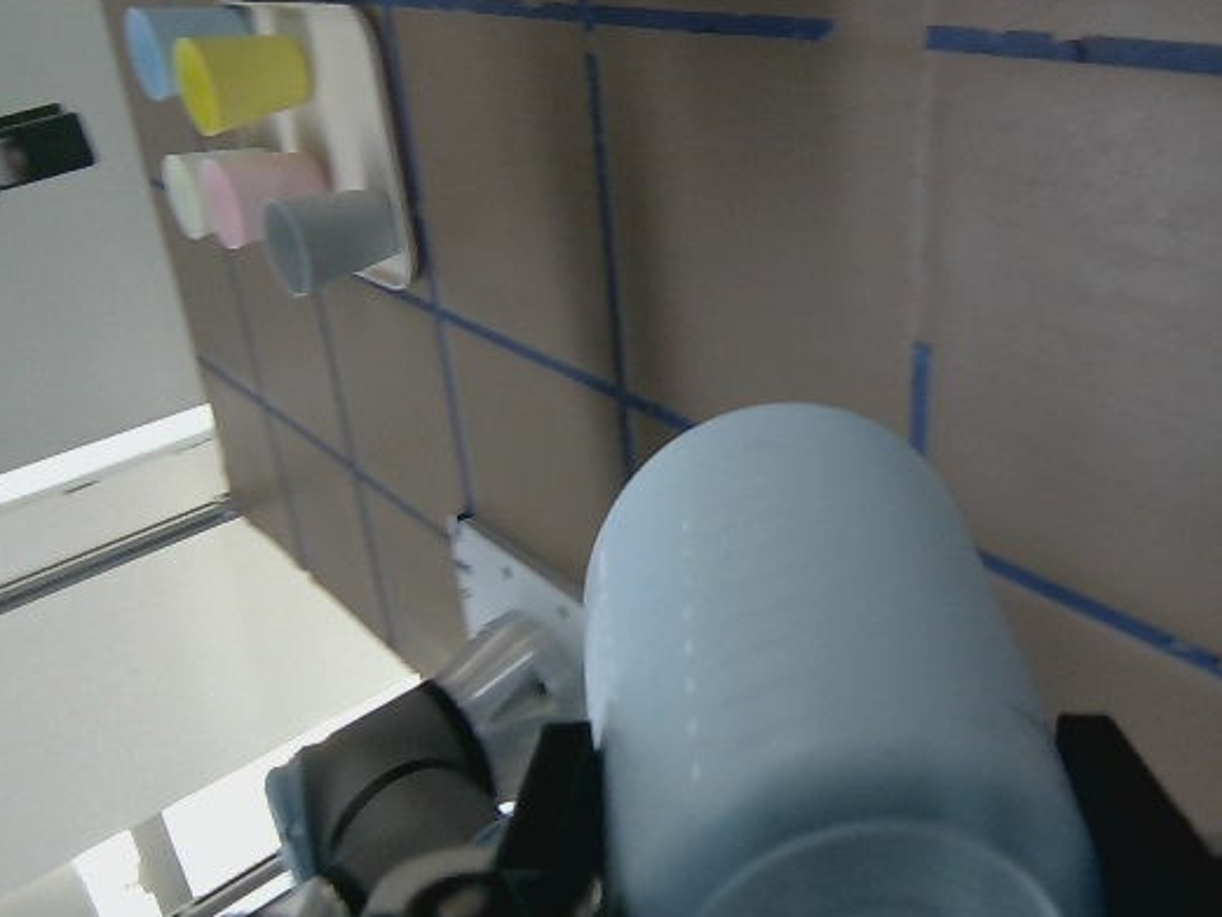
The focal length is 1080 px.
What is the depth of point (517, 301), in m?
0.80
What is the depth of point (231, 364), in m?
1.38
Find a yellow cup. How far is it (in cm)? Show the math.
Pixel: (235, 83)
Opposite edges: (182, 92), (300, 52)
Apparent size = sqrt((300 - 182)^2 + (92 - 52)^2) = 125 px
Real size: about 9.3 cm
Depth = focal length * real size / apparent size = 1080 * 9.3 / 125 = 80.4 cm
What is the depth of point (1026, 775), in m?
0.12
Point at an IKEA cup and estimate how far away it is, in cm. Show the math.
Pixel: (324, 238)
Opposite edges: (271, 253), (392, 216)
Apparent size = sqrt((392 - 271)^2 + (253 - 216)^2) = 127 px
Real size: about 9.5 cm
Depth = focal length * real size / apparent size = 1080 * 9.5 / 127 = 80.8 cm
